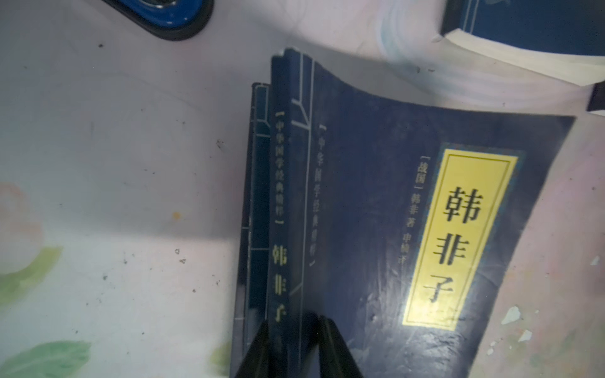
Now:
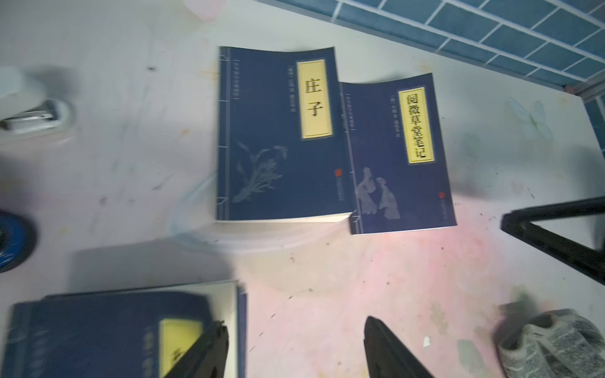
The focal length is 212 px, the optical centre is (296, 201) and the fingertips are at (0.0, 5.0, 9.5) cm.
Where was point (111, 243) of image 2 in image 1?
[305, 32]
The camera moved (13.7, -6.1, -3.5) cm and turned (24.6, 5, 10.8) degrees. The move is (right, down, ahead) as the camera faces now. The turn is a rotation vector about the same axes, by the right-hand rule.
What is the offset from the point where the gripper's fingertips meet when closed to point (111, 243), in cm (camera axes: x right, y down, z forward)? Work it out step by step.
In image 1: (305, 32)
Lens distortion: small
Without the rotation = (305, 32) rotated by (-24.6, -5, -10.8) degrees = (268, 150)
Disparity in x = 268 - 111 = 157 px
Pixels from centre = 268 - 296 = -28 px
Depth = (focal length * move right - pixels from centre * move ahead) / disparity = (212 * 13.7 - (-28) * (-3.5)) / 157 = (2904.4 - 98) / 157 = 2806.4 / 157 = 17.9 cm
Right of the camera ≈ -15.6 cm
Down from the camera ≈ 3.2 cm
From the fingertips = (right, down, depth) - fingertips = (-15.6, 3.2, 17.9) - (0.0, 5.0, 9.5) = (-15.6, -1.8, 8.4) cm
If I closed now, would that point be between the fingertips? no
